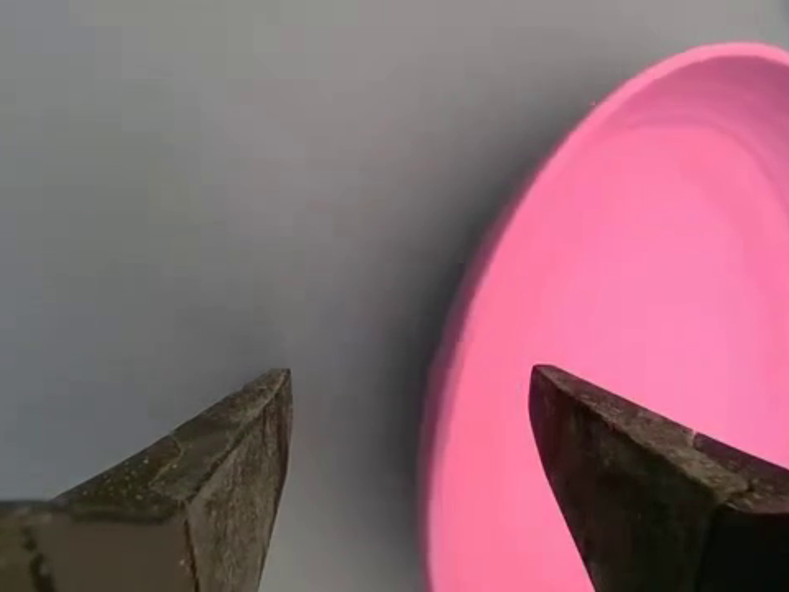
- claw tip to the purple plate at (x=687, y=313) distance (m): 0.112
